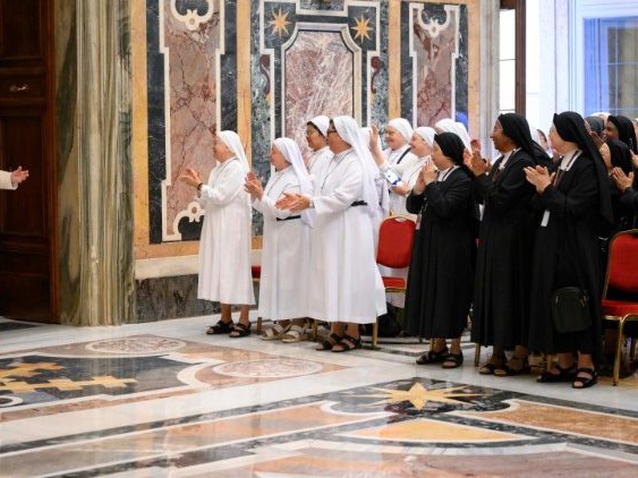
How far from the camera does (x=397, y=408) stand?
7512 mm

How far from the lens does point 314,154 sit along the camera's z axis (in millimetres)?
10234

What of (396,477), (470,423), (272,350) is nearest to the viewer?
(396,477)

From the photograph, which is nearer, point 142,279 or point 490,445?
point 490,445

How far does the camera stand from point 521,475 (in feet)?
19.5

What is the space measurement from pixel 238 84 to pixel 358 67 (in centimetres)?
142

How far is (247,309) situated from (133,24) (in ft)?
8.38

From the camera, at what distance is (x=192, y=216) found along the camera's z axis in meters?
11.5

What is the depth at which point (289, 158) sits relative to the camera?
10.2 m

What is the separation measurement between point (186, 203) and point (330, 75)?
204 cm

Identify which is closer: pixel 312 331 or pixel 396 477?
pixel 396 477

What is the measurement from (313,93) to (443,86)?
1683 mm

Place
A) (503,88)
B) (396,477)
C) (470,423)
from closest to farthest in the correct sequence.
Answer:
1. (396,477)
2. (470,423)
3. (503,88)

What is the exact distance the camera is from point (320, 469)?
20.0 feet

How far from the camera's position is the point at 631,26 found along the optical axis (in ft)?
53.9

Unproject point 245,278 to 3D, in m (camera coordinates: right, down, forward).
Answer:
(-0.57, 0.30, 10.42)

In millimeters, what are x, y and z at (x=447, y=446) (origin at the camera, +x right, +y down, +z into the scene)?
(618, 1003, 6535)

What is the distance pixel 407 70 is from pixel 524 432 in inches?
268

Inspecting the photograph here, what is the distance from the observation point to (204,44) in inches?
457

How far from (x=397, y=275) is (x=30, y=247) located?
10.6 ft

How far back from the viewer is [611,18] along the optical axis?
1662cm

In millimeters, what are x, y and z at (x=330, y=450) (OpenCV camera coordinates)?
(54, 1010, 6477)

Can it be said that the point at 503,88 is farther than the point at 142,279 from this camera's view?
Yes
